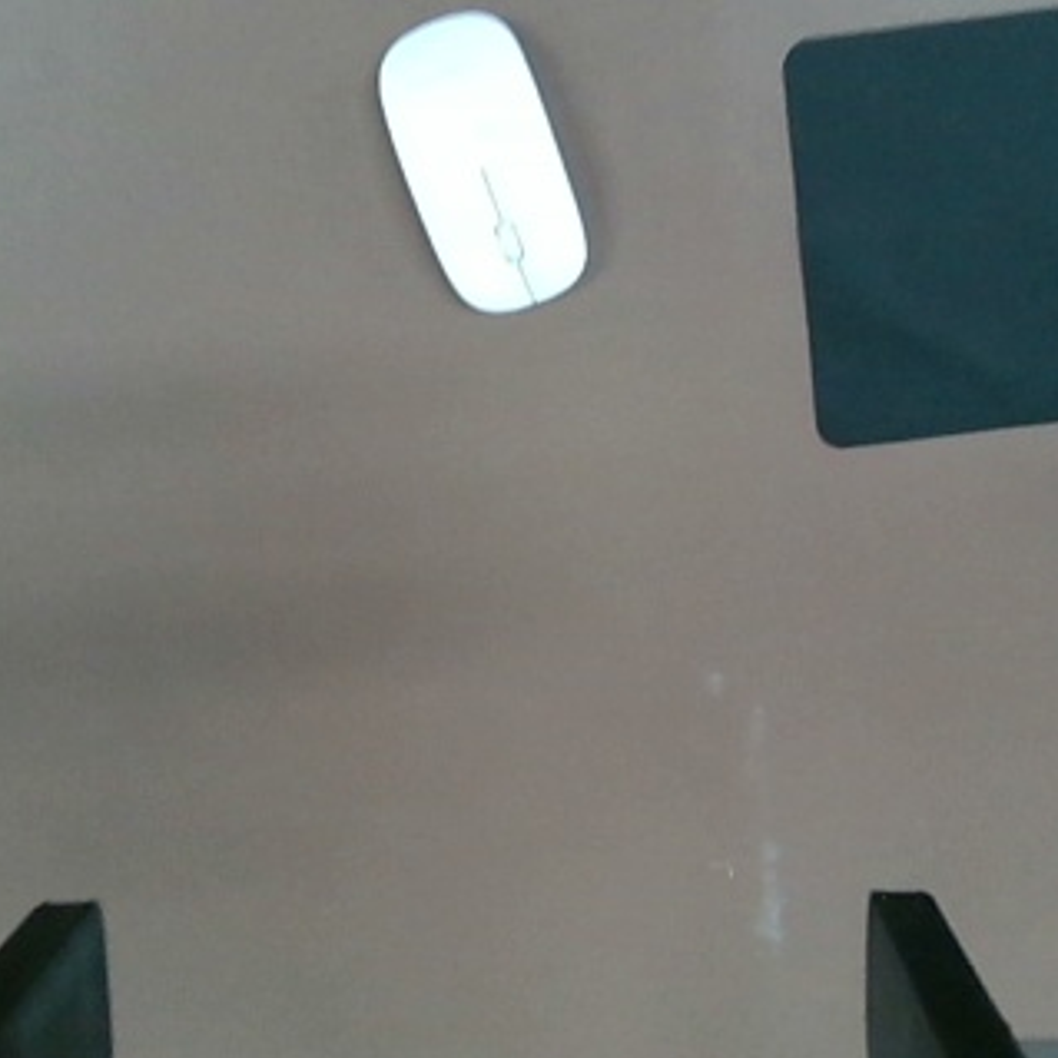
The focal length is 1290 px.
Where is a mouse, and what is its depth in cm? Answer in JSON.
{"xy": [465, 107], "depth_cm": 48.7}
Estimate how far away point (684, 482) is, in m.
0.532
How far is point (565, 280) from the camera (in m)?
0.502
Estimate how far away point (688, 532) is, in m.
0.537
